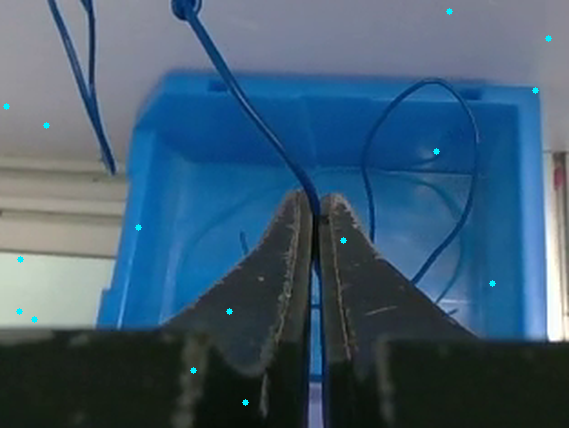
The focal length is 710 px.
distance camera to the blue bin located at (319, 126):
41.2 cm
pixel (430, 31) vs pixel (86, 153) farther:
Pixel (86, 153)
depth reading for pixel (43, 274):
48.9 cm
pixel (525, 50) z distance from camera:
32.9 cm
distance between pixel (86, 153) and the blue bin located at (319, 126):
20.3 cm
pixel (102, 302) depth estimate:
41.4 cm
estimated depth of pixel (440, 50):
33.7 cm
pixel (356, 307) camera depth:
9.0 cm
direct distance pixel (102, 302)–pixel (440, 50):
23.3 cm
